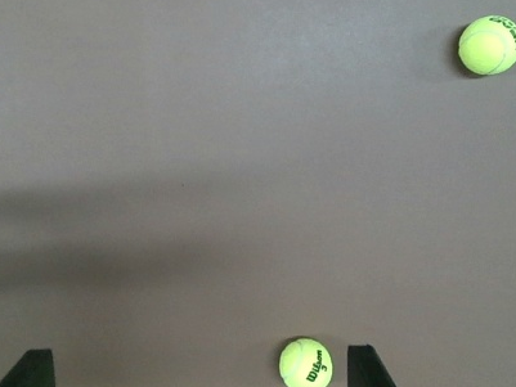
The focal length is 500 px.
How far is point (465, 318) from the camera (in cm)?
66.5
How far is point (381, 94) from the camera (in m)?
0.62
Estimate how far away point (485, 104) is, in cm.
62.1
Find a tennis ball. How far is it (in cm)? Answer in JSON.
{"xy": [490, 45], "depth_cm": 55.7}
